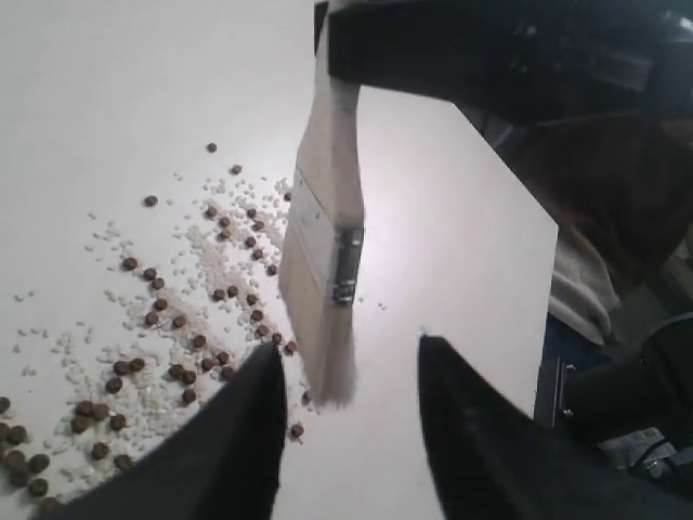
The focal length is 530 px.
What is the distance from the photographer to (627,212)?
3.725 feet

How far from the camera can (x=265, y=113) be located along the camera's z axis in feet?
1.669

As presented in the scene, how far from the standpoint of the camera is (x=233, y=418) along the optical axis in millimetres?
92

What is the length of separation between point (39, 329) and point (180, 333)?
7.5cm

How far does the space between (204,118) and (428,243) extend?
276mm

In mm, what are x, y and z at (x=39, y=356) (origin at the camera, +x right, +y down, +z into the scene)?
(-148, 59, 262)

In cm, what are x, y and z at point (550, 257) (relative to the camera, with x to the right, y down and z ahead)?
(31.8, 3.3, 82.6)

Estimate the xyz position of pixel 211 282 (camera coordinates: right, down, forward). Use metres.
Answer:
(-0.089, 0.031, 0.357)

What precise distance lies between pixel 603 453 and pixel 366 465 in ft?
1.051

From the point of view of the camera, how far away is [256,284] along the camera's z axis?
0.383m

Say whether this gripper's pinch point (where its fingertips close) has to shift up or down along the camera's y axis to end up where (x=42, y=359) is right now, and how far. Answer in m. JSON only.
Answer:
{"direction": "down", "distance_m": 0.028}

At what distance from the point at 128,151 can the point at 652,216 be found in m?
1.099

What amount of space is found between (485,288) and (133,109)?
1.388 feet

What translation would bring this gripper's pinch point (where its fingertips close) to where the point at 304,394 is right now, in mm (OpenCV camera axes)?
(-28, 75, 238)

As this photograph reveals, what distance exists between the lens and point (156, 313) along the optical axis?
1.028 ft

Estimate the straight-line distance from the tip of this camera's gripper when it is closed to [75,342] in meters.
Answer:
0.212

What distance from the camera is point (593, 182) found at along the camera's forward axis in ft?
3.701

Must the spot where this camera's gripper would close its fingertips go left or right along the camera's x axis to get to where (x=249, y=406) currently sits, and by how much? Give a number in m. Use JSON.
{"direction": "left", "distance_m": 0.019}

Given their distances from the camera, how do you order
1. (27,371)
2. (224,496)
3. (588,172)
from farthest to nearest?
(588,172), (27,371), (224,496)

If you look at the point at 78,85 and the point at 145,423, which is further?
the point at 78,85

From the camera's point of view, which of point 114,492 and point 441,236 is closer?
point 114,492

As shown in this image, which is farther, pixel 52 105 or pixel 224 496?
pixel 52 105

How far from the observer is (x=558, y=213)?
1148 mm

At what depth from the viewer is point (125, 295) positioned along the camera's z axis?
30.9 cm

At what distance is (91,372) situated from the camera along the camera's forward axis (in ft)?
0.903

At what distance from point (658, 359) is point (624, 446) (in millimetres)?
99

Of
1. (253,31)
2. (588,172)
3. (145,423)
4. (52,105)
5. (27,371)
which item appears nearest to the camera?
(27,371)
